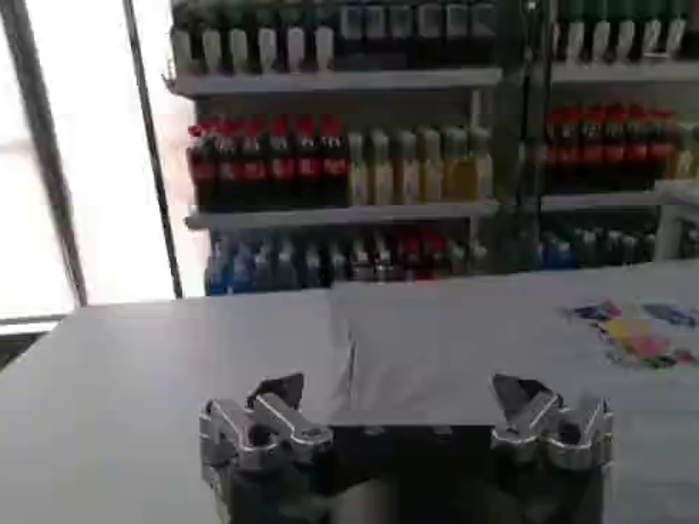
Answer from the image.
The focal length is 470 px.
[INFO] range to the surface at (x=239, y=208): 134 cm
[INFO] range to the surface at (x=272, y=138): 130 cm
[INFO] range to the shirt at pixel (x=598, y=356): 43 cm
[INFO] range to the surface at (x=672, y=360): 41 cm
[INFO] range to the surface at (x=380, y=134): 136 cm
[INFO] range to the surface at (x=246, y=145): 129 cm
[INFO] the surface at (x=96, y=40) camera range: 177 cm
